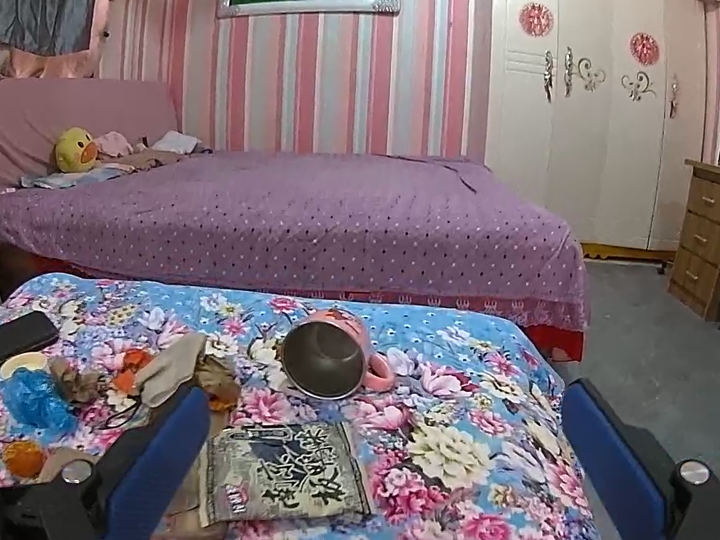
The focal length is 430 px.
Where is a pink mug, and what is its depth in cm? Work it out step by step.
Position in the image: (330, 357)
Edges: (307, 317), (353, 393)
Span in pixels = sqrt((353 - 307)^2 + (393 - 317)^2) = 89 px
Actual span: about 8.2 cm
Distance = focal length * actual span / span in pixels = 430 * 8.2 / 89 = 39.6 cm
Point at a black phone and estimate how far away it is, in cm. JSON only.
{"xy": [22, 332], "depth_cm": 37.8}
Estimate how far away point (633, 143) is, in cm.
226.0
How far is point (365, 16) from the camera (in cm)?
264.6
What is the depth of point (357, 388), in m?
0.39
